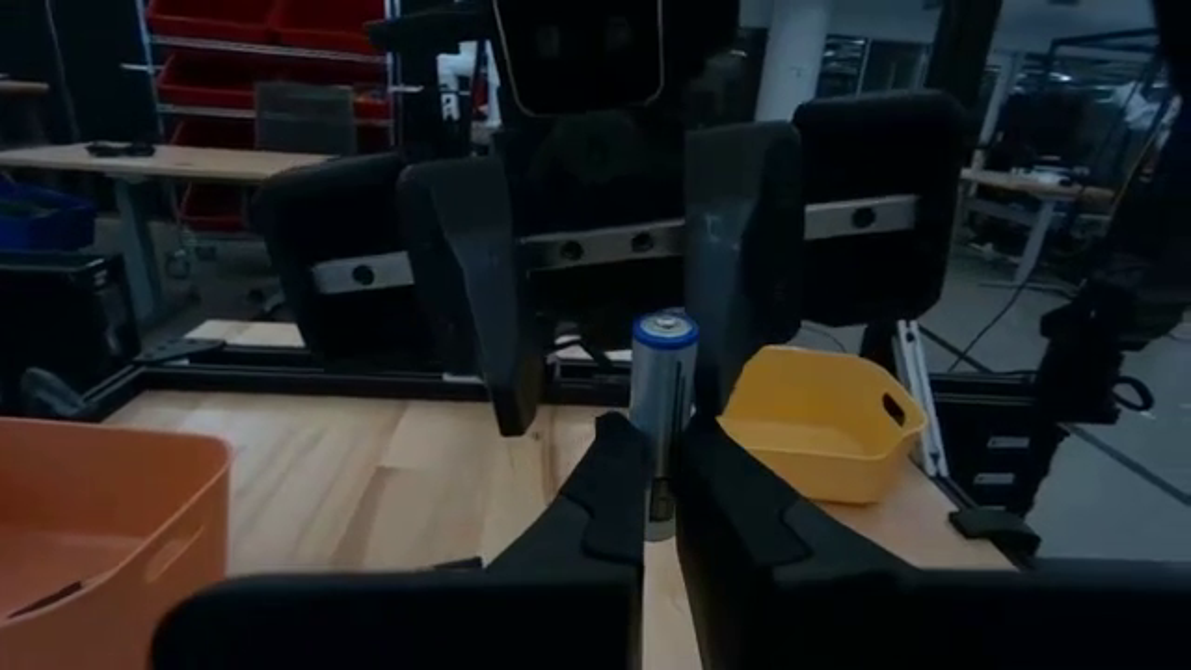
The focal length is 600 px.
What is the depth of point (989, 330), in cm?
322.1
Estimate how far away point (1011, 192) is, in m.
4.230
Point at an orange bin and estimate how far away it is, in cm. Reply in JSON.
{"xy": [114, 492], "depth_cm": 37.1}
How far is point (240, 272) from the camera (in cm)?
351.1
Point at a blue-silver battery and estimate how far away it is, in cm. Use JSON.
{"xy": [663, 332], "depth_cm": 9.4}
